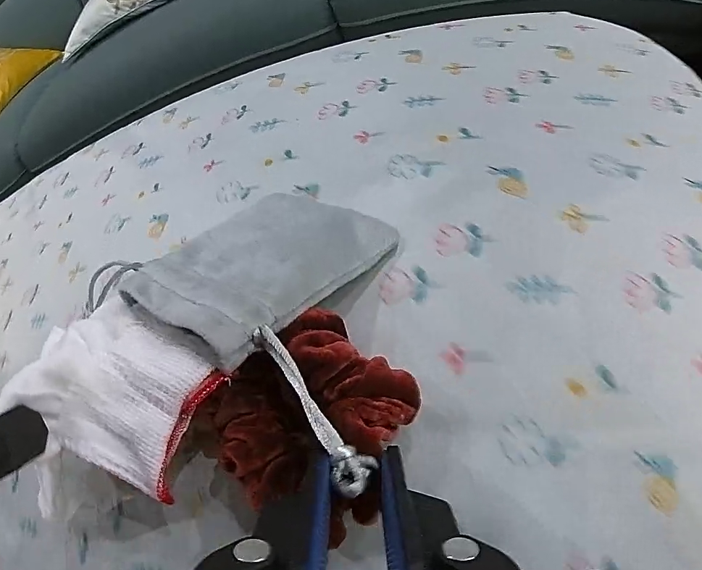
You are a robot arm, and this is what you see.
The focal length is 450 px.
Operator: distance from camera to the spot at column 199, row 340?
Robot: 5.4 inches
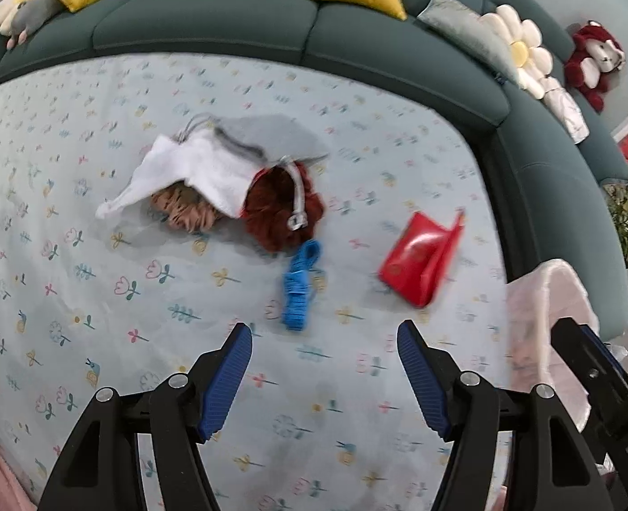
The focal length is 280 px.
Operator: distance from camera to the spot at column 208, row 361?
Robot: 3.4 inches
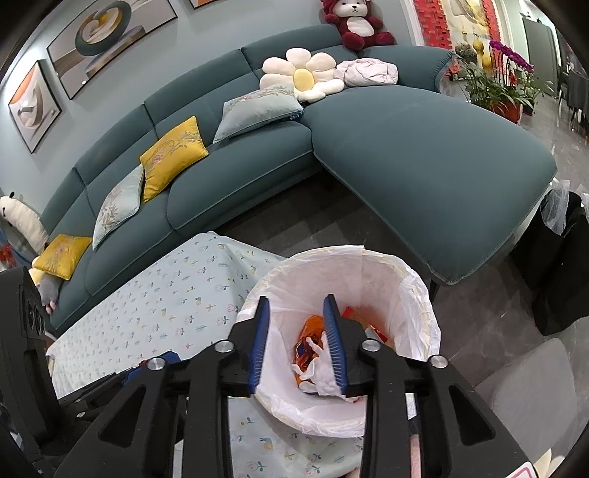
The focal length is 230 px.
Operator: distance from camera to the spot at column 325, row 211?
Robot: 42.0 inches
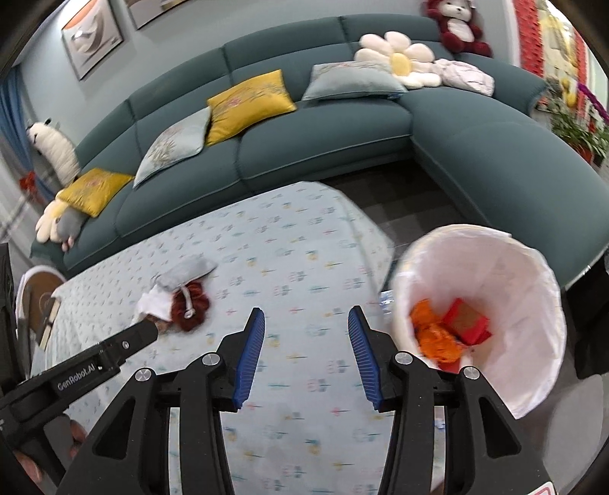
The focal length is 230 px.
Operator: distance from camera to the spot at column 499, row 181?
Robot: 16.1 inches
